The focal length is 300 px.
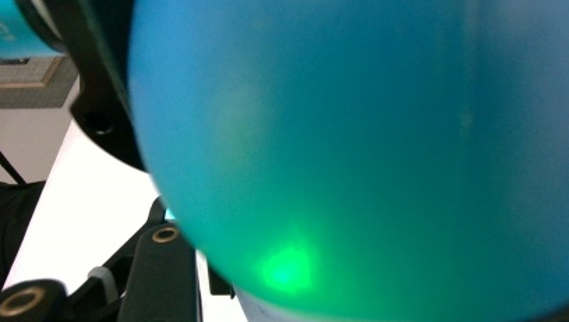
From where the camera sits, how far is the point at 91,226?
0.764 feet

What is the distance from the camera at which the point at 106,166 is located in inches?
10.40

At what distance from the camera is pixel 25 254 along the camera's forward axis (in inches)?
8.73

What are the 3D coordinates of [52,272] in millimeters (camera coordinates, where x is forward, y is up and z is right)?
(213, -79, -165)

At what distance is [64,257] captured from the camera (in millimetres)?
219

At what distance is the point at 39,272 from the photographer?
21.4 cm

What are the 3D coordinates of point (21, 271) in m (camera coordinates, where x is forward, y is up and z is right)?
(0.215, -0.079, -0.188)

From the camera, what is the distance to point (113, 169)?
0.862 ft

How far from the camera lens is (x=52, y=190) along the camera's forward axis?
0.826 ft

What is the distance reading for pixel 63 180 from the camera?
10.11 inches

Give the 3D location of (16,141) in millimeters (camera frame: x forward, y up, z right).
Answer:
(1187, 77, -1061)

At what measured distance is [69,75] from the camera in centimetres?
141.0
